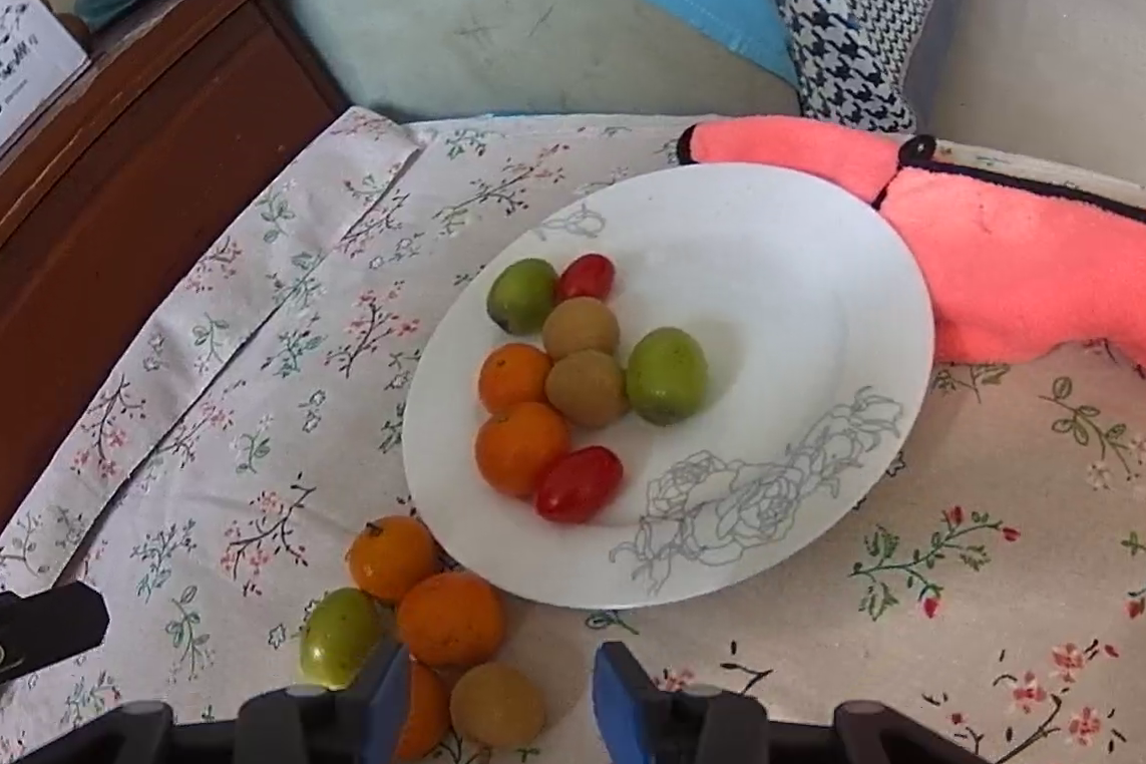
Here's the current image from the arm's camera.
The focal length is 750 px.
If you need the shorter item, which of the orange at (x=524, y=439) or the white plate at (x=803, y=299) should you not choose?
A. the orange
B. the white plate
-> B. the white plate
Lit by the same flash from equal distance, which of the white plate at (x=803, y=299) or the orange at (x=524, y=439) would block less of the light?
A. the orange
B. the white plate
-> A. the orange
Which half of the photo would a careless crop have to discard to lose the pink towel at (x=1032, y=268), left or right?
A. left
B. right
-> B. right
